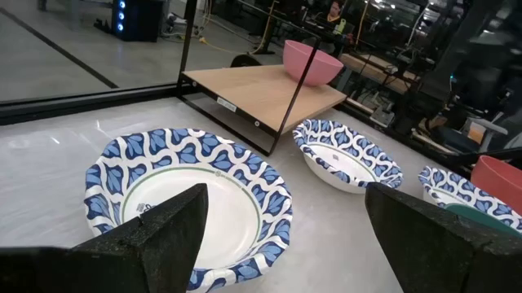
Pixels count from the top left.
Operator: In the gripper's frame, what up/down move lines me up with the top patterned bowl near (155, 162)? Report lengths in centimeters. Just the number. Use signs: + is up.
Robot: -5.2
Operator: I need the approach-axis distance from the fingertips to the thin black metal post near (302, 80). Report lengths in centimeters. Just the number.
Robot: 25.5
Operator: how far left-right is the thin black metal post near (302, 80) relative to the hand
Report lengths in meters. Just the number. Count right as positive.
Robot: +0.039
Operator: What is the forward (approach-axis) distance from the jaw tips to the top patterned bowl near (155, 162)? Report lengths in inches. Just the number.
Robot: 6.2
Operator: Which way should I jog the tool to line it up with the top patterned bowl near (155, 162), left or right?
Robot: left
